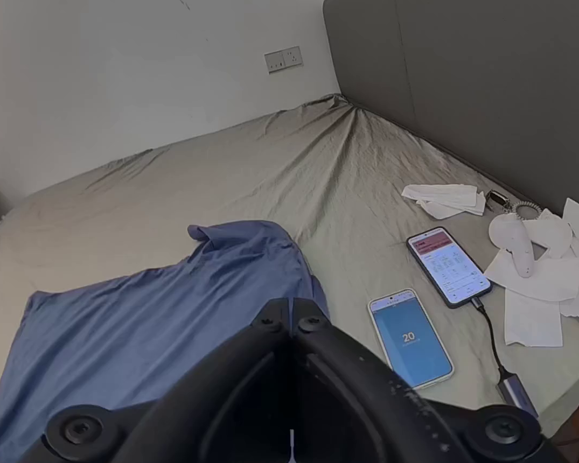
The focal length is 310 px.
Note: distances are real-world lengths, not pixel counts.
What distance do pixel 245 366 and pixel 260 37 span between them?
1.488m

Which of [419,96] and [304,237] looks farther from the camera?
[419,96]

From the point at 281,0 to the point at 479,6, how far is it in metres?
1.100

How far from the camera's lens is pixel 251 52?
1.262m

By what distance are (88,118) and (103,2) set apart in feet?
1.954

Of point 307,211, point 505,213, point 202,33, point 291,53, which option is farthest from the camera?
point 291,53

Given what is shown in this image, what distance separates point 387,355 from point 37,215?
1495 millimetres

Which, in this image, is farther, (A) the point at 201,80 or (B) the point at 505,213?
(A) the point at 201,80

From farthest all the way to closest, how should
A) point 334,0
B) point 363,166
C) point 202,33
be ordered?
point 202,33, point 334,0, point 363,166

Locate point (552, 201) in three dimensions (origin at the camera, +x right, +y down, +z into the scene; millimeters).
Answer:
(453, -26, 400)

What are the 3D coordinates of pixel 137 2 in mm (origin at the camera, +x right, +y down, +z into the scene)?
(-734, -1020, 1028)

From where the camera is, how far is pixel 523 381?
0.266 m

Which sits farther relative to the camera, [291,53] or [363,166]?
[291,53]

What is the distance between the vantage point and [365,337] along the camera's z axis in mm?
396

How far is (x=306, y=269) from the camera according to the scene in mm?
501

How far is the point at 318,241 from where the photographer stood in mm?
582

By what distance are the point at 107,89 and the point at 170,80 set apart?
1.104 feet

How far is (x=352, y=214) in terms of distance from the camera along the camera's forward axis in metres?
0.624

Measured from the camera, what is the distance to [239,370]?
0.074 metres

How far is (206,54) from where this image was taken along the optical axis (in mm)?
1233

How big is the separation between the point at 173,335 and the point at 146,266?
0.236 metres

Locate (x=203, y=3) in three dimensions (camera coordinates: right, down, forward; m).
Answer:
(-0.408, -1.020, 1.093)

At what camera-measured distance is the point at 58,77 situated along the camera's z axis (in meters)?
1.133
